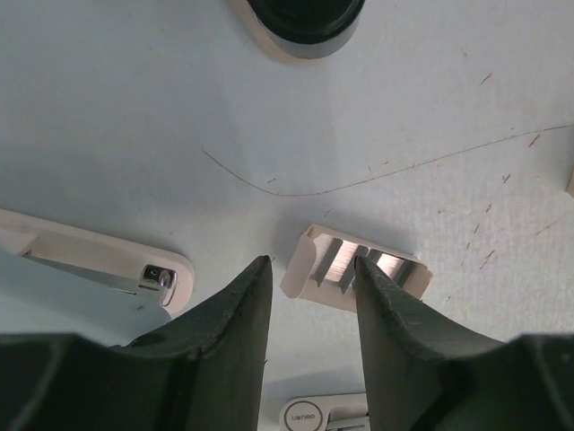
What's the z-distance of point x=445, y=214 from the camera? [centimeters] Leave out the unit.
17.2
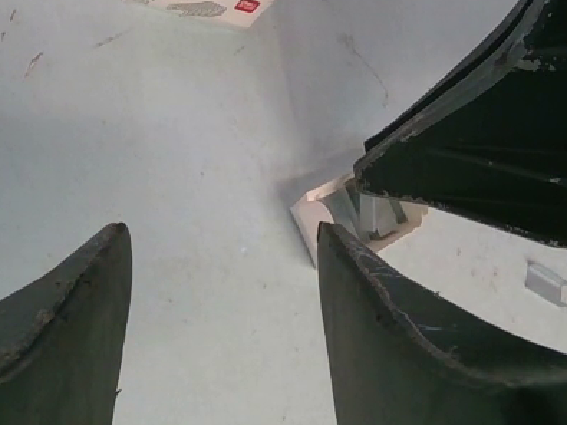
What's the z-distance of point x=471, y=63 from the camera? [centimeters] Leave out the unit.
21.7
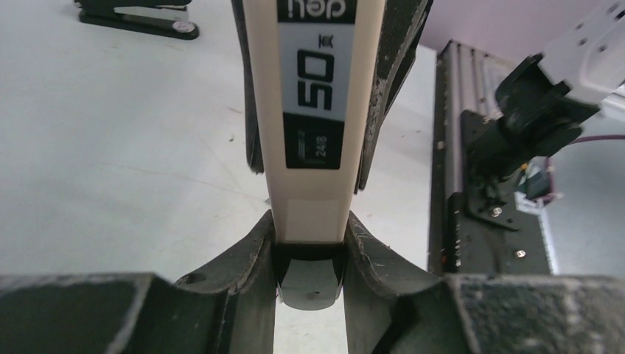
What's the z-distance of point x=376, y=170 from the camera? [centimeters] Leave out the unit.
39.7
